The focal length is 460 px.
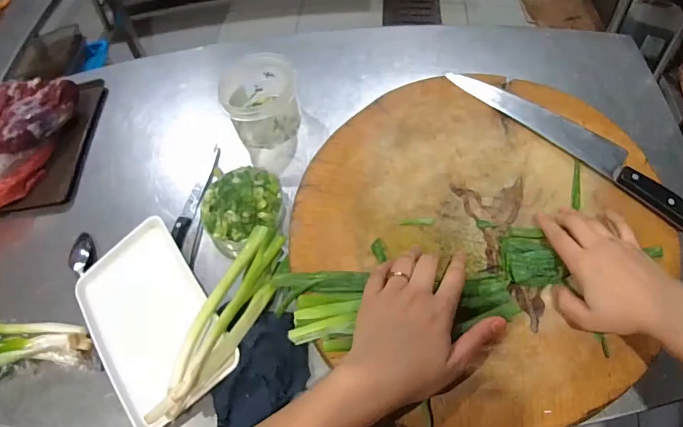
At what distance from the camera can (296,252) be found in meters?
0.420

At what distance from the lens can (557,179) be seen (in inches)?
16.84

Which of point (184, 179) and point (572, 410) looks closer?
point (572, 410)

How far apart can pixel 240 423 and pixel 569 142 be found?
0.441m

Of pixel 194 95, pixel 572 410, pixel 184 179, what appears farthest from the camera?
pixel 194 95

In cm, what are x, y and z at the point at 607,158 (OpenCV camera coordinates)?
(27.7, -6.2, 42.7)

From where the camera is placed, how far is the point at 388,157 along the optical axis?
1.527ft

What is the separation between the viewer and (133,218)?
54.3 cm

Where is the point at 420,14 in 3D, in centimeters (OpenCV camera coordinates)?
(32.1, -88.0, 188.5)

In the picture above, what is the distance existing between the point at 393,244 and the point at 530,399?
181 mm

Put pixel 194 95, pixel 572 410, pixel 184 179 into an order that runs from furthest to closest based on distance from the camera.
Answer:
1. pixel 194 95
2. pixel 184 179
3. pixel 572 410

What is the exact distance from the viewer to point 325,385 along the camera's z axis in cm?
31.2

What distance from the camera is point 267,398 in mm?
420

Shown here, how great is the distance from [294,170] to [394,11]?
1.596m

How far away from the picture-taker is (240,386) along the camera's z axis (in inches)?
16.41

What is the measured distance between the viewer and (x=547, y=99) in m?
0.477

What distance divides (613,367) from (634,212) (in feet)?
0.542

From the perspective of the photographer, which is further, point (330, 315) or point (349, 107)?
point (349, 107)

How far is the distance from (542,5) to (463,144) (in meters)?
1.776

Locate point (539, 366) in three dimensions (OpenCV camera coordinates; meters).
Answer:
(0.160, 0.128, 0.342)

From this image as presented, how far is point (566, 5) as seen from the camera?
5.836ft

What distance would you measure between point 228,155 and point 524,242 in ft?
1.255
